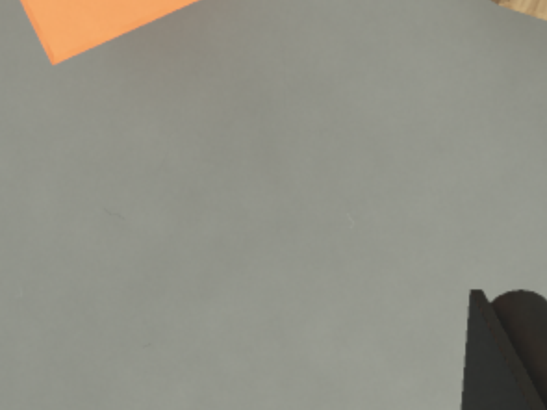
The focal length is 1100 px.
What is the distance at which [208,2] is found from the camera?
24.3 cm

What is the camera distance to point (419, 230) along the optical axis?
0.861 ft

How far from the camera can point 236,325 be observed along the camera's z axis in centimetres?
26.9

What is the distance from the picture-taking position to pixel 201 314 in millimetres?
267

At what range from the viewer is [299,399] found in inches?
10.85

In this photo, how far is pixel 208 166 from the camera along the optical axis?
255 millimetres
